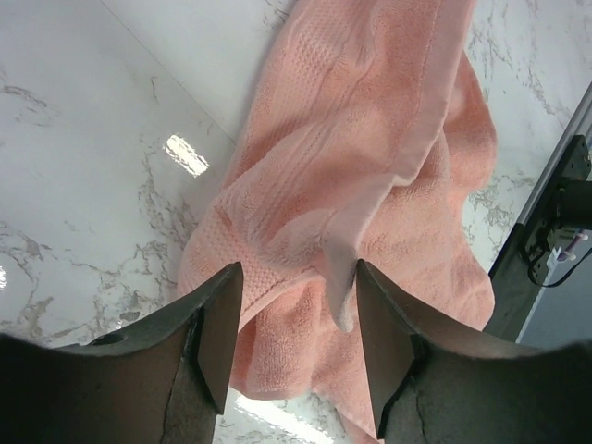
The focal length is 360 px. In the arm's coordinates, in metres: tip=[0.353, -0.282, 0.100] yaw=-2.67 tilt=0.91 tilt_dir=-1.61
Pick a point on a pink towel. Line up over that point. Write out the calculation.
Pink towel: pixel (366, 145)
Where the gripper would land: (242, 247)
Offset right in the picture ≈ 0.082 m
Offset up in the picture ≈ 0.058 m
Picture right, in the arm's axes = (cos(yaw), sin(yaw)) = (cos(-2.67), sin(-2.67)) = (-0.891, -0.454)
Picture up, in the arm's axes = (-sin(yaw), cos(yaw)) = (0.454, -0.891)
Move = offset right * picture right + offset up * picture up = 0.082 * (-0.891, -0.454) + 0.058 * (0.454, -0.891) = (-0.047, -0.089) m
Target = tip + move = (0.353, -0.282) + (-0.047, -0.089) = (0.306, -0.371) m
Distance to move = sqrt((-0.047)^2 + (-0.089)^2) = 0.101 m
Lined up already (within 0.02 m)? 0.101 >= 0.02, so no
